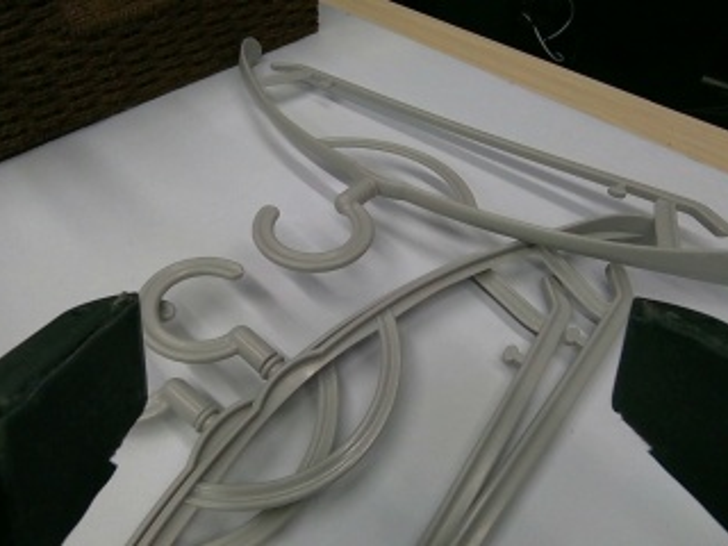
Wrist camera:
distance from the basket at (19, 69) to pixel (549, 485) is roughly 15.6 inches
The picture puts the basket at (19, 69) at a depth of 12.3 inches.
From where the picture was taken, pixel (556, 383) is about 9.7 inches away.
